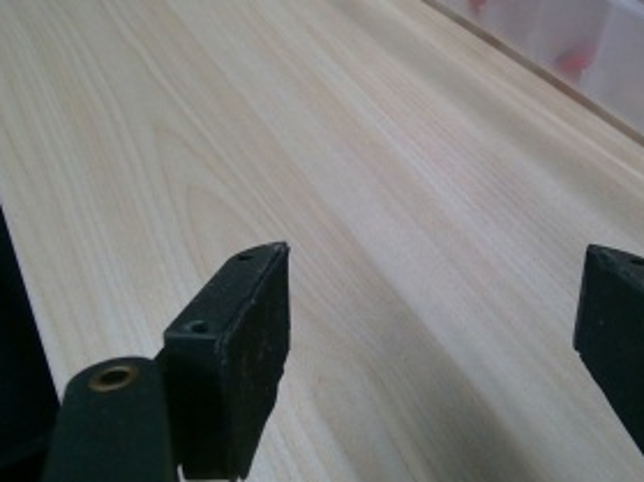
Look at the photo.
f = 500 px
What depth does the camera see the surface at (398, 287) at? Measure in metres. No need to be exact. 0.16m
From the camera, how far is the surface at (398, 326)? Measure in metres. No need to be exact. 0.15m
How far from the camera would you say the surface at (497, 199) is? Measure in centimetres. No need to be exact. 16cm
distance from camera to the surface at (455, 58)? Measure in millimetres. 200mm
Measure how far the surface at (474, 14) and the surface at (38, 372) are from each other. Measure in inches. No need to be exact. 10in
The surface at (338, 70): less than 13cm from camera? Nope
